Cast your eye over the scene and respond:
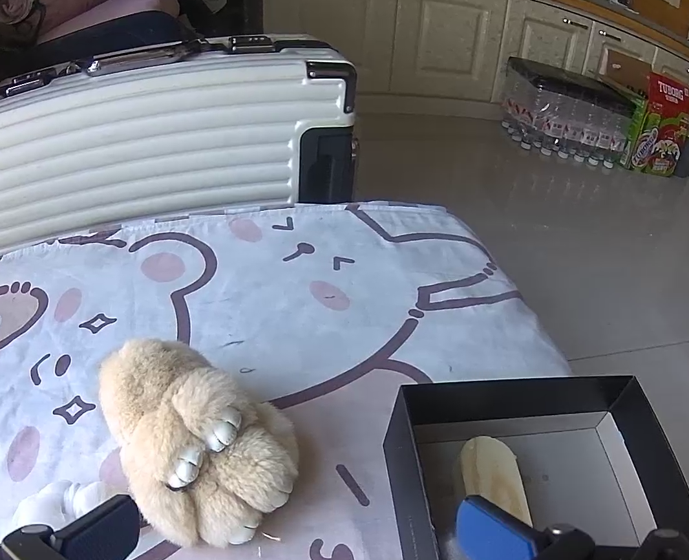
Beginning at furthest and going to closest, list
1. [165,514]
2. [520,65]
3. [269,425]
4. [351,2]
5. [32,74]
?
[520,65]
[351,2]
[32,74]
[269,425]
[165,514]

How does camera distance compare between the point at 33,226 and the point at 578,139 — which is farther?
the point at 578,139

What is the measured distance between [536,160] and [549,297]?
67.0 cm

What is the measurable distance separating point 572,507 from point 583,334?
486 mm

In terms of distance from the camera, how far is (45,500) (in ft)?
0.78

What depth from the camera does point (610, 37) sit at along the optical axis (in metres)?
1.36

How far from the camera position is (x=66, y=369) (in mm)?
362

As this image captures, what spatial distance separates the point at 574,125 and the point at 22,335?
142.6 centimetres

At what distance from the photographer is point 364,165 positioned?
44.34 inches

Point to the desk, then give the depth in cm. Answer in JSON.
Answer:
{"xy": [235, 278], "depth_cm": 47.1}

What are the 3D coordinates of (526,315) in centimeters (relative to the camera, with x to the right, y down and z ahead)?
(18.6, 3.0, 47.0)

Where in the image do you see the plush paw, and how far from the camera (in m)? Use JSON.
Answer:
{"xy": [194, 452], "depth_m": 0.253}

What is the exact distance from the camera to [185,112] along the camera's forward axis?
1.560 ft

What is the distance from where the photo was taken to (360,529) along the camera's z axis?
0.28 metres

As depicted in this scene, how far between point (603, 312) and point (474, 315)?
1.544 ft

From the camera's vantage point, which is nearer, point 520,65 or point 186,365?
point 186,365

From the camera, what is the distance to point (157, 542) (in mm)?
257

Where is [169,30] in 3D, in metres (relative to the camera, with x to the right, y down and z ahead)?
(-0.235, -0.376, 0.602)

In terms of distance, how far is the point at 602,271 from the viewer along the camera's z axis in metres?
0.89
